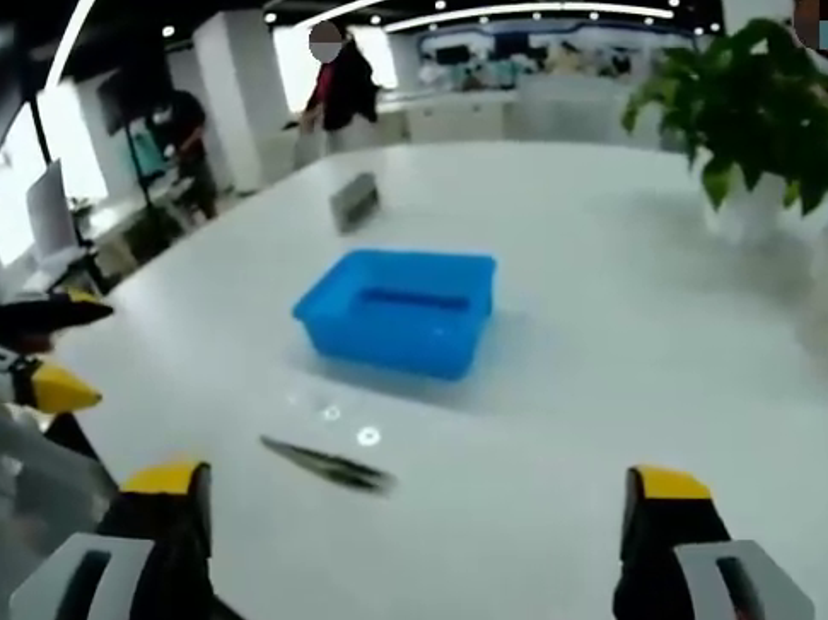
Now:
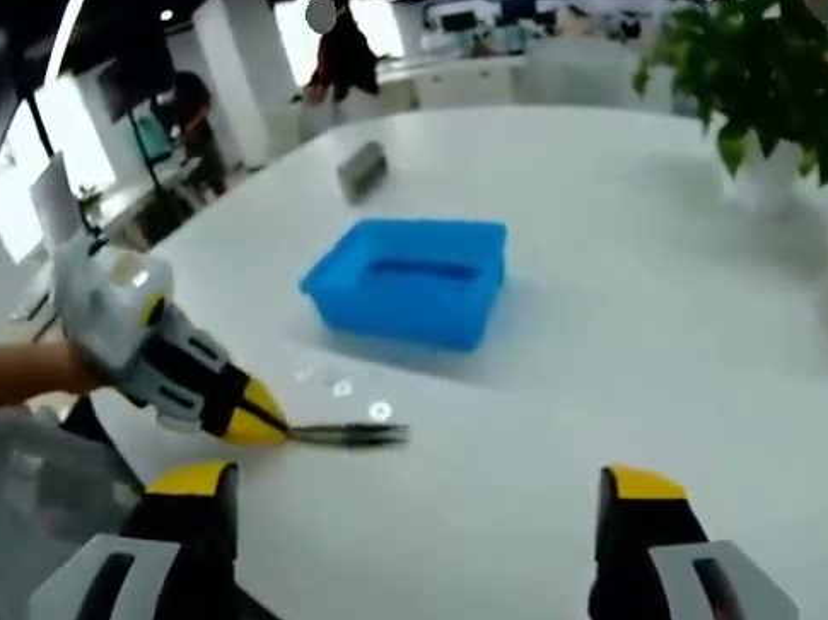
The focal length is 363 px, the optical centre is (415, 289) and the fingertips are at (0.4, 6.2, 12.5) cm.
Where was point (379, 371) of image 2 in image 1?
[368, 397]
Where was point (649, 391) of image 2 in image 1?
[635, 417]
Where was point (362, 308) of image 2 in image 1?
[353, 335]
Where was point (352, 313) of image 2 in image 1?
[343, 340]
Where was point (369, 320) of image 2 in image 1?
[359, 347]
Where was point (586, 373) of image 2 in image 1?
[573, 400]
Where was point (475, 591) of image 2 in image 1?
[467, 610]
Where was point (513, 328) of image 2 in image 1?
[501, 358]
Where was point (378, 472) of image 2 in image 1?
[367, 498]
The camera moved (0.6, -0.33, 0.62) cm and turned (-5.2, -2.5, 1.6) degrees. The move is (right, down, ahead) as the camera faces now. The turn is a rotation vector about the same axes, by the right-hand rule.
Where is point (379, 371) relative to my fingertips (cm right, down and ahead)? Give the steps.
Match in image 1: (368, 397)
Lens distortion: small
Without the rotation = (368, 397) rotated by (5.2, 2.5, -1.6) degrees = (387, 363)
Parallax in x = 387 - 379 = 8 px, too small to triangulate
Depth by eye ≈ 29.5 cm
Right of the camera = (x - centre x) × depth / focal length = (379 - 415) × 29.5 / 363 = -2.9 cm
Down from the camera = (y - centre y) × depth / focal length = (371 - 289) × 29.5 / 363 = 6.7 cm
Offset = (right, down, depth) - fingertips = (-2.9, 6.7, 29.5) - (0.4, 6.2, 12.5) = (-3.3, 0.5, 17.0) cm
Between the fingers? no
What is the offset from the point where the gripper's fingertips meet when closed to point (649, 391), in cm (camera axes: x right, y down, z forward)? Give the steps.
Match in image 1: (635, 417)
Lens distortion: too large to triangulate
Depth by eye ≈ 21.9 cm
Right of the camera ≈ 17.3 cm
Down from the camera ≈ 7.5 cm
Offset = (right, down, depth) - fingertips = (17.3, 7.5, 21.9) - (0.4, 6.2, 12.5) = (16.9, 1.3, 9.4) cm
Between the fingers? no
